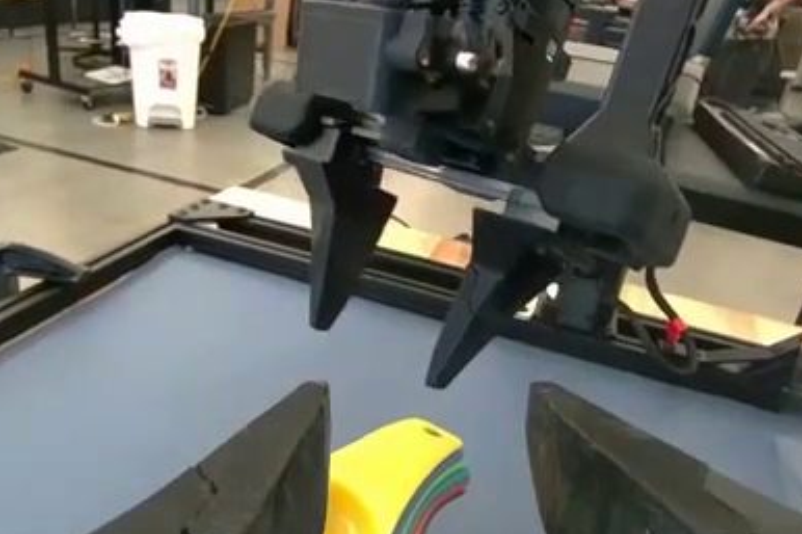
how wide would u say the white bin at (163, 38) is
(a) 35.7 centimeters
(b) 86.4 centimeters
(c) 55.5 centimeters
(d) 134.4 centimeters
a
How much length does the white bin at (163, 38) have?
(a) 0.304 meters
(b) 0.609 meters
b
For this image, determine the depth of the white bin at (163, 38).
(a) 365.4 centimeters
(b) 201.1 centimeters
a
